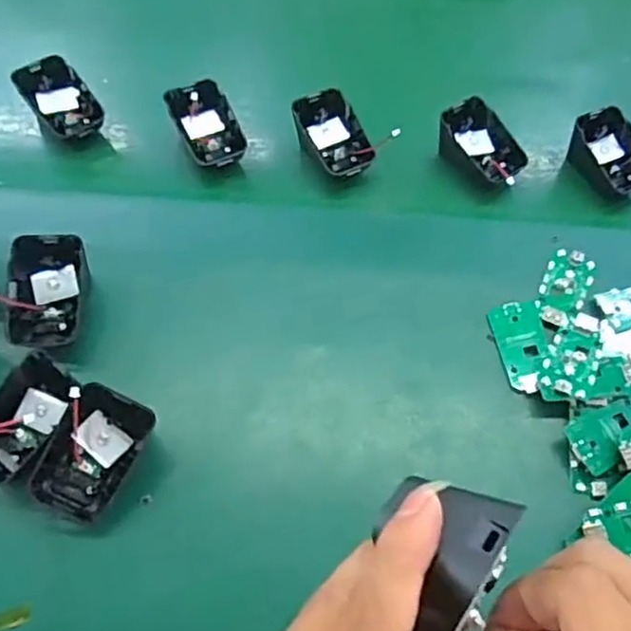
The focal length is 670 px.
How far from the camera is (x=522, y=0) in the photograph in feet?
2.42

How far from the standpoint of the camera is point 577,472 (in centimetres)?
38.2

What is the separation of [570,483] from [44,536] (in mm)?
295

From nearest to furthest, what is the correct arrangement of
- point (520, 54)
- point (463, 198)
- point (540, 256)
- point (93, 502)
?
point (93, 502) < point (540, 256) < point (463, 198) < point (520, 54)

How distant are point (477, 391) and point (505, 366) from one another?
0.03m

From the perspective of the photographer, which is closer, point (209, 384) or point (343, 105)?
point (209, 384)

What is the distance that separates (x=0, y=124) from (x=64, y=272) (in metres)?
0.19

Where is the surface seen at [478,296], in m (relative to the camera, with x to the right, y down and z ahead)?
(0.113, -0.013, 0.451)

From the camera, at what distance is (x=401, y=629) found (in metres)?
0.18

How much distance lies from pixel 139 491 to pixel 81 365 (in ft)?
0.30

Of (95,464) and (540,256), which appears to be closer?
(95,464)

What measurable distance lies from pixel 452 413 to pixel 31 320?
0.27 m

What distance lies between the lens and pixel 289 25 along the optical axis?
861 mm

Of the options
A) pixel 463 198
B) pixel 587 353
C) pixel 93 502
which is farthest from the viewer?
pixel 463 198

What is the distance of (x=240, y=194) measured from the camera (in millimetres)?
524

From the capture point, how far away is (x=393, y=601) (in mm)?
183

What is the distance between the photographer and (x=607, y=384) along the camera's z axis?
399 millimetres

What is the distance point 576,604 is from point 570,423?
8.47 inches

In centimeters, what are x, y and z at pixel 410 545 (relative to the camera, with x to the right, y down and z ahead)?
(2.8, 6.8, 19.4)

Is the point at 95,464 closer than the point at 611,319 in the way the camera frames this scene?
Yes

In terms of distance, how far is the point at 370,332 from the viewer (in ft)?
1.46

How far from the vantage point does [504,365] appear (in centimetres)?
42.0

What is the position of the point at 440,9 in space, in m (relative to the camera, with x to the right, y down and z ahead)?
(0.145, -0.351, 0.759)
